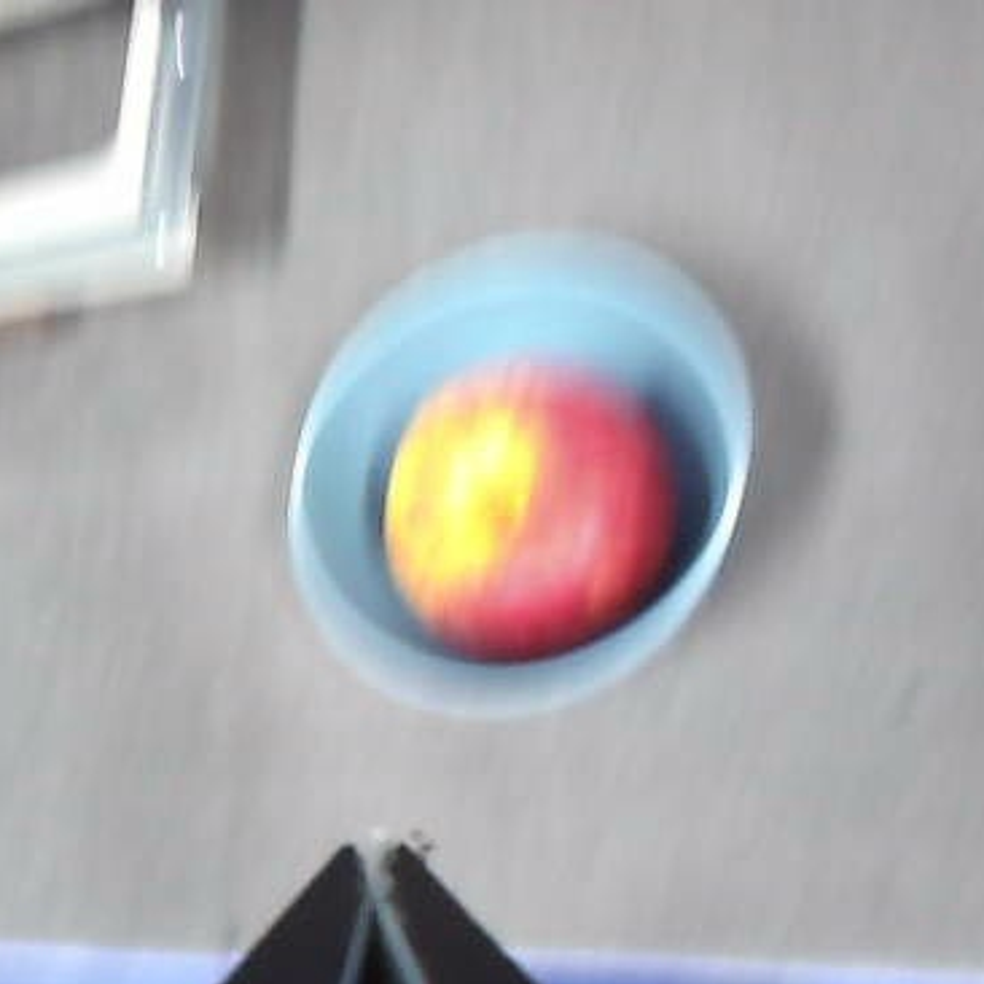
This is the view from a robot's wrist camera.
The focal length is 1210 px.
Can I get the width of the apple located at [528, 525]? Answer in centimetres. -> That'd be about 7 cm.
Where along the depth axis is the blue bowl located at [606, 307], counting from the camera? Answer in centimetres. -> It's 32 cm away.
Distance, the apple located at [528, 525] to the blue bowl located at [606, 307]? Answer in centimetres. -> Just about 7 cm.
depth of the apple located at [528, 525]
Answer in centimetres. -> Somewhere near 29 cm.
